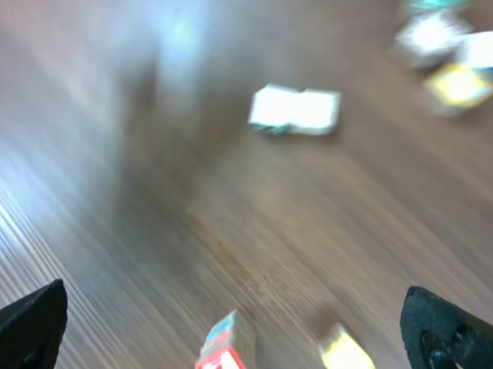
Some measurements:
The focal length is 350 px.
quick check: the cube located at (432, 36) left or right of the tool tip
Reply in plain English.
The side of the gripper that the cube located at (432, 36) is on is the right.
How far in the gripper's pointing direction does the cube located at (432, 36) lie beyond the fingertips? Reply in plain English.
The approach-axis offset between the TCP and the cube located at (432, 36) is 0.241 m.
